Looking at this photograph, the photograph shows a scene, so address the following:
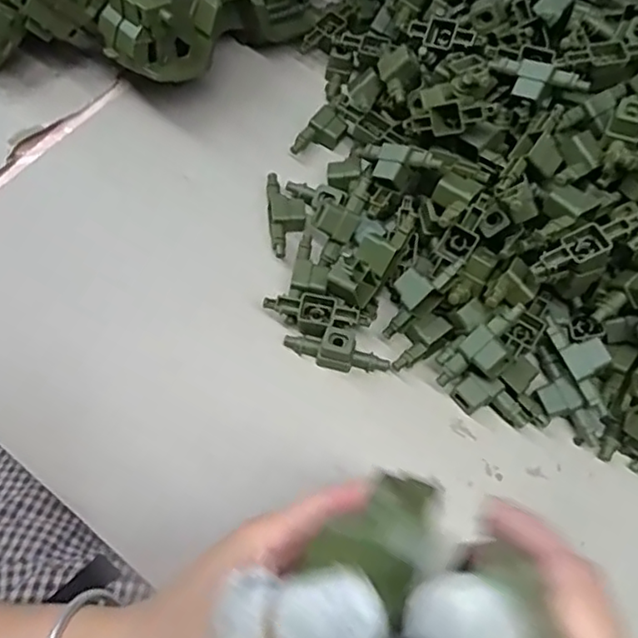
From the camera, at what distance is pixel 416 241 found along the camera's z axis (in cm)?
41.4

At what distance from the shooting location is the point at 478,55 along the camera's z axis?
1.395ft

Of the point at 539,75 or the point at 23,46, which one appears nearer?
the point at 539,75

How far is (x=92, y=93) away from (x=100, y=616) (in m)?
0.398

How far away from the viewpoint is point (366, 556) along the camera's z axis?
0.213 meters

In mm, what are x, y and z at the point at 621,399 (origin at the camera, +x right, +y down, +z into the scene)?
(187, 50, 381)

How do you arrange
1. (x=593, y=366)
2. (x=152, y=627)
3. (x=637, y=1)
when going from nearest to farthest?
(x=152, y=627)
(x=593, y=366)
(x=637, y=1)

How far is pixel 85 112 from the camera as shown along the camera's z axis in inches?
19.20

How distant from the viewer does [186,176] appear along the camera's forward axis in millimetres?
464

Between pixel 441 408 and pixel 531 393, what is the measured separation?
0.193 feet

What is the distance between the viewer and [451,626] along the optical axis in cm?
18.9

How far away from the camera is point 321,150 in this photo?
18.85 inches

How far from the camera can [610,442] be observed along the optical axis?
382 mm

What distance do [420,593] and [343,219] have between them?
0.876ft

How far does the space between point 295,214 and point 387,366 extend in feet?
0.413

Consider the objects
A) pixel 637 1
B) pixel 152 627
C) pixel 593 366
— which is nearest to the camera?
pixel 152 627

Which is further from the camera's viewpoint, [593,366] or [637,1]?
[637,1]

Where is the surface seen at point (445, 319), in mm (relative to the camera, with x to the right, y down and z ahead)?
(82, 0, 401)

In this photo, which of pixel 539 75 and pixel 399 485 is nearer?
pixel 399 485

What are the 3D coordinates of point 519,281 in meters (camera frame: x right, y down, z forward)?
(0.123, -0.023, 0.377)

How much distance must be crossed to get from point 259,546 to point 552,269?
0.753ft

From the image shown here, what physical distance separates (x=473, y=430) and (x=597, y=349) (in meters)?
0.089

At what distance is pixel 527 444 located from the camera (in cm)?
38.4
